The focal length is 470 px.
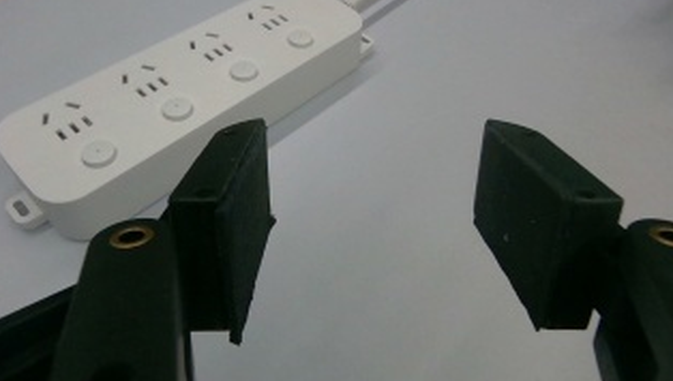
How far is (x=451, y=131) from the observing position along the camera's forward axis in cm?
27.7

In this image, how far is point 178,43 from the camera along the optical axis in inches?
10.21

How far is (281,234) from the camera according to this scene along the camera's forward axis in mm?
229

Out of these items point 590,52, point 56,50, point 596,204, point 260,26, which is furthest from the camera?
point 590,52

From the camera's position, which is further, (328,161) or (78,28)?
(78,28)

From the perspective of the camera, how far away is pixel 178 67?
24.8 cm

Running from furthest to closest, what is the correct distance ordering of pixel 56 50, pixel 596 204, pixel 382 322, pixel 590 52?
1. pixel 590 52
2. pixel 56 50
3. pixel 382 322
4. pixel 596 204

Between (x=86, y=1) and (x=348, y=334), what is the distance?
0.300m

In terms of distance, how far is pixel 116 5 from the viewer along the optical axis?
1.081ft

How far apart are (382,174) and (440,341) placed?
0.093 meters

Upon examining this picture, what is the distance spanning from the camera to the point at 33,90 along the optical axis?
0.896 ft

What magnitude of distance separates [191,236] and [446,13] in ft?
1.071

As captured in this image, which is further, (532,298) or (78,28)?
(78,28)

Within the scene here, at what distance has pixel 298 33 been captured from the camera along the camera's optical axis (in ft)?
0.886

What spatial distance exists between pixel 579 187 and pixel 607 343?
0.085 feet

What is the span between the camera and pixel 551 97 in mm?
299

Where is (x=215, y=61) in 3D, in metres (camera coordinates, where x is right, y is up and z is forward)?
(-0.066, 0.071, 0.253)

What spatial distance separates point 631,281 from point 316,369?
0.477 ft

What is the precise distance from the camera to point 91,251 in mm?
73

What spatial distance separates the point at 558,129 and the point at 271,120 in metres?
0.174

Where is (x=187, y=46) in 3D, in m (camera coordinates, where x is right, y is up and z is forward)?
(-0.083, 0.081, 0.259)

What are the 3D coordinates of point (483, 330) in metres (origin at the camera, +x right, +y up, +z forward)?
(0.065, -0.062, 0.205)

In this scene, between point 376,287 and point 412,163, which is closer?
point 376,287
